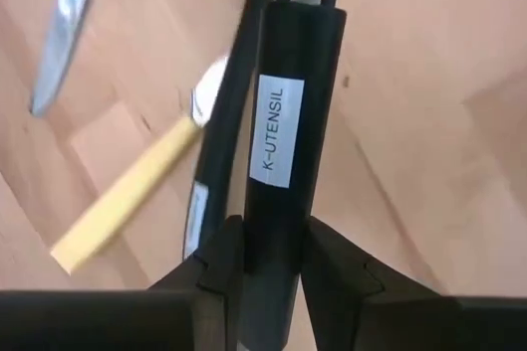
### What's the grasp width for the white label reading K-UTENSIL at [279, 102]? Write numbers in words.
One centimetre

### At what distance from the camera does the white label reading K-UTENSIL at [279, 102] appear? Write numbers in words.
Eight centimetres

### Please tell me how long the white label reading K-UTENSIL at [279, 102] is. Write numbers in words.
Three centimetres

